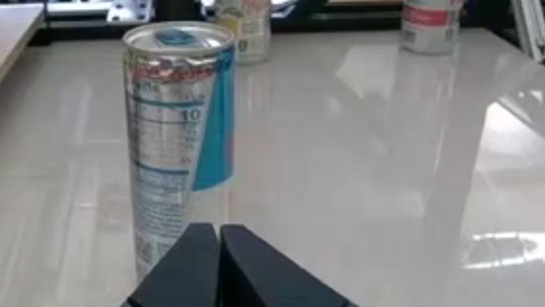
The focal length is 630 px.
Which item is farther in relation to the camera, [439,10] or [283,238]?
[439,10]

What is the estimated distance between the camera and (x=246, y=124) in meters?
0.55

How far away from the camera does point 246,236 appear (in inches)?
4.00

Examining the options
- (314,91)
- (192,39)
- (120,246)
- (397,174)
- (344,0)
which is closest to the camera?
(192,39)

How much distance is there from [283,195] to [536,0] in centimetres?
49.6

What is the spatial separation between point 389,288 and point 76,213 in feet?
0.66

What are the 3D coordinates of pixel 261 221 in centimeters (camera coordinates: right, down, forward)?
(-0.8, 4.4, 41.6)

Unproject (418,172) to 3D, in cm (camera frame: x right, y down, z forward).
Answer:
(10.5, 1.4, 49.1)

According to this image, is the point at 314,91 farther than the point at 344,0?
No

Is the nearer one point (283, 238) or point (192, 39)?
point (192, 39)

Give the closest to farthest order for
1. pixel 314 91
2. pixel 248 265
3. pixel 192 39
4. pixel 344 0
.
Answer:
pixel 248 265
pixel 192 39
pixel 314 91
pixel 344 0

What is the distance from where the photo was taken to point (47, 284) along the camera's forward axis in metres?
0.34

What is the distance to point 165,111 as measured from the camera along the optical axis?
284 millimetres

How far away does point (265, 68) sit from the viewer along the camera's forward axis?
68.4cm

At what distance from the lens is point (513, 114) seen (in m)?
0.60

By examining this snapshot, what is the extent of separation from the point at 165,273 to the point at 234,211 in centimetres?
34.1

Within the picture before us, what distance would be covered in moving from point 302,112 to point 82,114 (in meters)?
0.20

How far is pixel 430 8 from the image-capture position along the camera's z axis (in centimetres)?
72.7

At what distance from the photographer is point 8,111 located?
1.792 ft

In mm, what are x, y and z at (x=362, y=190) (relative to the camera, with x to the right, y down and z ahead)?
(61, 26, 461)

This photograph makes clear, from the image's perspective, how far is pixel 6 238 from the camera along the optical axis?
1.222 ft

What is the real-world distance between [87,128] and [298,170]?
185mm

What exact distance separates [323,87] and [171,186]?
1.184ft
